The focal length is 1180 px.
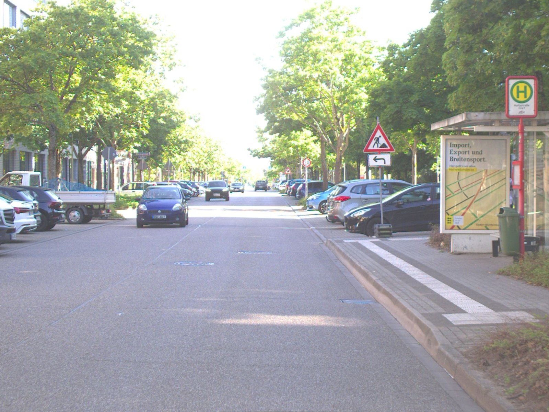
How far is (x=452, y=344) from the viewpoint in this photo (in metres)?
10.7

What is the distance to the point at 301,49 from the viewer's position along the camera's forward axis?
69.1 meters

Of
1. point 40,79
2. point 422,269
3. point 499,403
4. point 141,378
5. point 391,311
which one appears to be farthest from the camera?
point 40,79

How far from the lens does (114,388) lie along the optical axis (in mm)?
8934

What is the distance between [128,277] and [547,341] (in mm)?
11110

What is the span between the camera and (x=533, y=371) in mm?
8410

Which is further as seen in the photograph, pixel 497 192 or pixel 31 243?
pixel 31 243

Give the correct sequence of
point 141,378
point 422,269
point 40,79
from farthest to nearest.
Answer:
point 40,79 > point 422,269 > point 141,378

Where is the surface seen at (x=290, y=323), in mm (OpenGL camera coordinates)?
(182, -1310, -13260)

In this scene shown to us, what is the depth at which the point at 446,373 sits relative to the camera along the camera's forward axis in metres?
10.0

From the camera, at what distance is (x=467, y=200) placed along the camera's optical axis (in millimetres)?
22443

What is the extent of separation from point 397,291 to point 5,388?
7881 mm

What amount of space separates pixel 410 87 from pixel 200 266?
897 inches

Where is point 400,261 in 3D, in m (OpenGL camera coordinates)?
(2.26, -0.98, -21.13)

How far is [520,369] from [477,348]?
5.07 feet

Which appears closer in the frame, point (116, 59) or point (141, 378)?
point (141, 378)

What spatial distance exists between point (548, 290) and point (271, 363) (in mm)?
5979

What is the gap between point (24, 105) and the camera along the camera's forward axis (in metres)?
50.1

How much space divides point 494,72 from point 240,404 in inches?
1101

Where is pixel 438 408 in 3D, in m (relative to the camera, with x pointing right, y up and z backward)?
(1.18, -1.45, -8.47)

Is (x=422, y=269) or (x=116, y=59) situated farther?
(x=116, y=59)

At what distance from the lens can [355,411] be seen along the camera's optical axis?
8126 mm

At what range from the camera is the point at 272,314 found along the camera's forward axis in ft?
46.1
